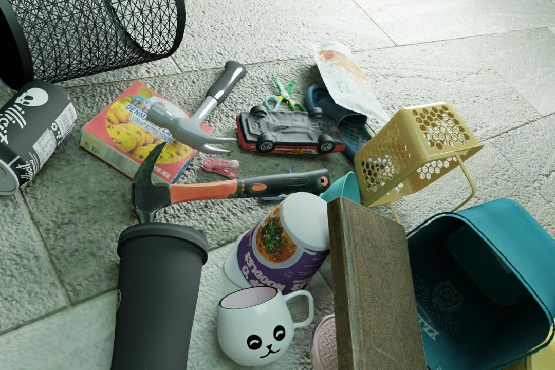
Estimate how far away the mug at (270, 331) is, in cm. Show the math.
Opposite edges: (216, 317), (313, 317)
Physical size: about 11.5 cm
Size in pixels = 313 - 216 = 97 px
Focal length: about 470 px
Depth = focal length * physical size / size in pixels = 470 * 11.5 / 97 = 55.7 cm
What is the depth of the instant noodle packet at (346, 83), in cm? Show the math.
Opposite edges: (333, 41), (383, 125)
Physical size: about 19.4 cm
Size in pixels = sqrt((383 - 333)^2 + (125 - 41)^2) = 98 px
Depth = focal length * physical size / size in pixels = 470 * 19.4 / 98 = 93.0 cm
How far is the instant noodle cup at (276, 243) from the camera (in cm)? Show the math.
Opposite edges: (228, 253), (329, 253)
Physical size: about 13.2 cm
Size in pixels = 329 - 228 = 101 px
Depth = focal length * physical size / size in pixels = 470 * 13.2 / 101 = 61.4 cm
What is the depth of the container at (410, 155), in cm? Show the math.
Opposite edges: (358, 150), (480, 149)
Physical size: about 19.6 cm
Size in pixels = sqrt((480 - 358)^2 + (150 - 149)^2) = 122 px
Depth = focal length * physical size / size in pixels = 470 * 19.6 / 122 = 75.5 cm
